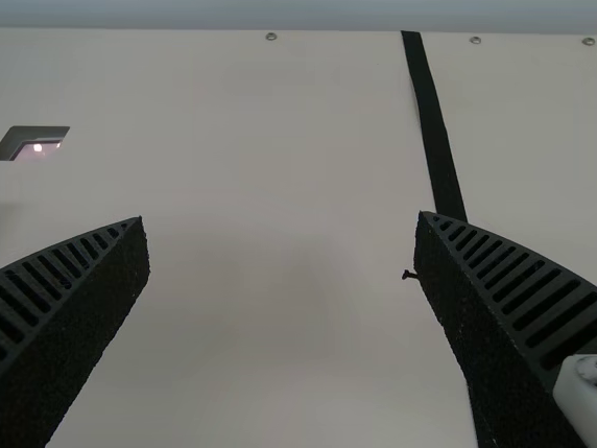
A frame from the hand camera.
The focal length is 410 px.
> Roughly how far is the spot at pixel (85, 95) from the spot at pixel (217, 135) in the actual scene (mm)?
approx. 173 mm
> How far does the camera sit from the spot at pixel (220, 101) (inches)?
approx. 17.6 in
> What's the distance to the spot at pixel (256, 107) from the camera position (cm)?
approx. 44.0 cm
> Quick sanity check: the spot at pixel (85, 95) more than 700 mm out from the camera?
no
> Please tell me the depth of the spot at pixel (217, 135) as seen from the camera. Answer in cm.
approx. 41.4 cm
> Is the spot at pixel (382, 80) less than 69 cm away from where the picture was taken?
yes
